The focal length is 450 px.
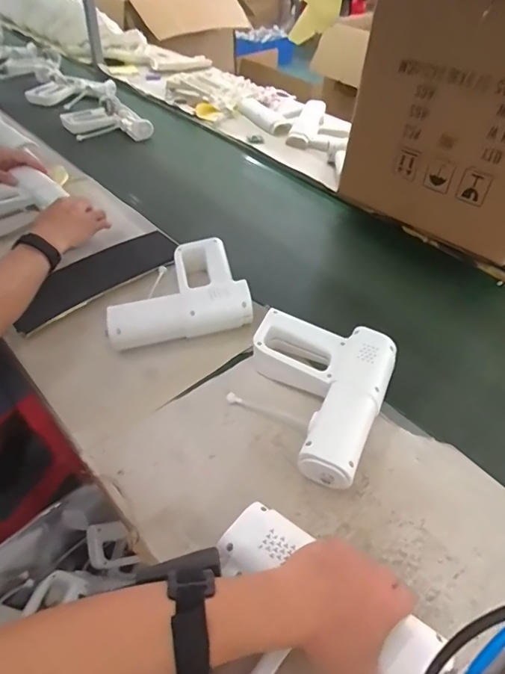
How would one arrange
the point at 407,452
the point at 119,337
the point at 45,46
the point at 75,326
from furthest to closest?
the point at 45,46
the point at 75,326
the point at 119,337
the point at 407,452

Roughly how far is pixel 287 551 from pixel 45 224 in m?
0.656

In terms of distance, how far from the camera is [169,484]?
0.524 meters

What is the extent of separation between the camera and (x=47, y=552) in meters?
0.922

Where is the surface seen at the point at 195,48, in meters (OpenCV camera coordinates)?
(-0.302, -1.525, 2.393)

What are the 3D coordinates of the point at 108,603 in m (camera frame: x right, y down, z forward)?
(-0.105, 0.195, 0.332)

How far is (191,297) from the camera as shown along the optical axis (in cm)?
65.7

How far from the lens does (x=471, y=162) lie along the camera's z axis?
29.24 inches

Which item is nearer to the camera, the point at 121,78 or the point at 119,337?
the point at 119,337

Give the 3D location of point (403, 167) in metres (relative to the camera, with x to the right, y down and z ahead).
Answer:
(0.276, -0.310, 0.827)

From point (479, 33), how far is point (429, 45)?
76mm

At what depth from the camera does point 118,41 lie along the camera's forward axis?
1956 millimetres

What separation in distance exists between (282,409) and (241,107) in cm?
113.7

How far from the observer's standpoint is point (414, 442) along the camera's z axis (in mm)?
562

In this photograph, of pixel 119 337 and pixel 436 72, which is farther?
pixel 436 72

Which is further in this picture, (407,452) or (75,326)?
(75,326)

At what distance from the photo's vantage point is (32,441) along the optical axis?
1116 mm

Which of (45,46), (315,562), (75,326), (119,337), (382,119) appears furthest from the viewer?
(45,46)

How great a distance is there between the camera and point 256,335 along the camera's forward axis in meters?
0.614

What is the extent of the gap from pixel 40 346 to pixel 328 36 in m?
1.670

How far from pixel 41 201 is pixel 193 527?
0.692 metres

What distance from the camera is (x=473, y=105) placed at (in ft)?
2.332

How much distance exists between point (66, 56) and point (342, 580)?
7.473ft
